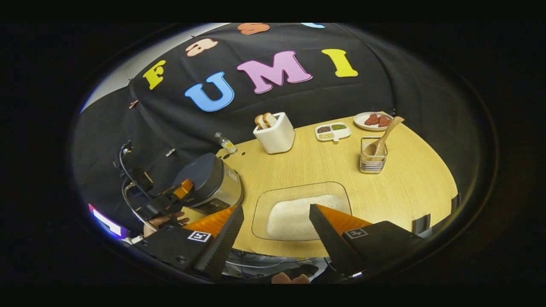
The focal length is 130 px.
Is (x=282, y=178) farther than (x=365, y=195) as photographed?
Yes

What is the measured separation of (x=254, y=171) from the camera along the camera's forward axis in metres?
0.58

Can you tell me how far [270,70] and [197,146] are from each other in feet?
2.68

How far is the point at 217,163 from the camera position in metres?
0.41

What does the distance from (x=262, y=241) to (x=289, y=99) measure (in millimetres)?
781

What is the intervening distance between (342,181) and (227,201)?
37.4 centimetres

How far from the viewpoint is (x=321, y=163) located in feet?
1.47

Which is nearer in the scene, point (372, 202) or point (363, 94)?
point (372, 202)

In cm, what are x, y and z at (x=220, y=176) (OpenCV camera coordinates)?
(-16.7, 4.5, 38.5)

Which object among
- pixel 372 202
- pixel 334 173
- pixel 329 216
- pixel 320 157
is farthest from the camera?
pixel 320 157

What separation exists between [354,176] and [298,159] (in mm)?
244

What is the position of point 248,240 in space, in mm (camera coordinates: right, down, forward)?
(-76, 267, 318)

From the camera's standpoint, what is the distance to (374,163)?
269 millimetres

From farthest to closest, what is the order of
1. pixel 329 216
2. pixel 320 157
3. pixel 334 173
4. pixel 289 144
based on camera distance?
1. pixel 289 144
2. pixel 320 157
3. pixel 334 173
4. pixel 329 216

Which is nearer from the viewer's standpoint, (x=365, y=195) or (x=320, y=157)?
(x=365, y=195)

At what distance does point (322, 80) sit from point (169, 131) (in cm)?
113.2

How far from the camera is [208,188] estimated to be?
1.107ft

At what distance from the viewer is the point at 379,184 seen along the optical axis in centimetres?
26.8

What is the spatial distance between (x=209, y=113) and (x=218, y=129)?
0.543 feet

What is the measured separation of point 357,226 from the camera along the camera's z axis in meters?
0.08

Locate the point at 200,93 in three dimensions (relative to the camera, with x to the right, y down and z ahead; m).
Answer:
(-0.498, -0.542, 0.629)

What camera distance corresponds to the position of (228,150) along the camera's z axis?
0.78m

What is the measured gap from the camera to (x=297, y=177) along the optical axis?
445 mm
